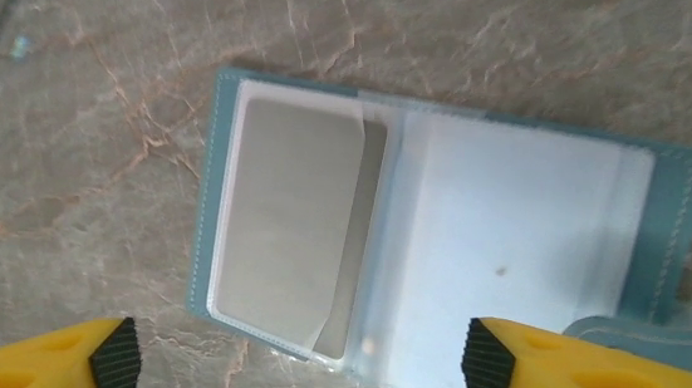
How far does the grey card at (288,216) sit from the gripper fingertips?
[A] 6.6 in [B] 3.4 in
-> [B] 3.4 in
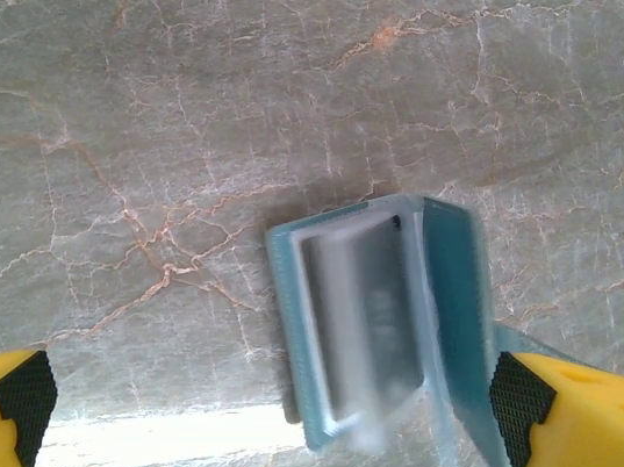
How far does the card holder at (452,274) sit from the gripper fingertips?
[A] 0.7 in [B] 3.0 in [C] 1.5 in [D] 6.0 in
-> [D] 6.0 in
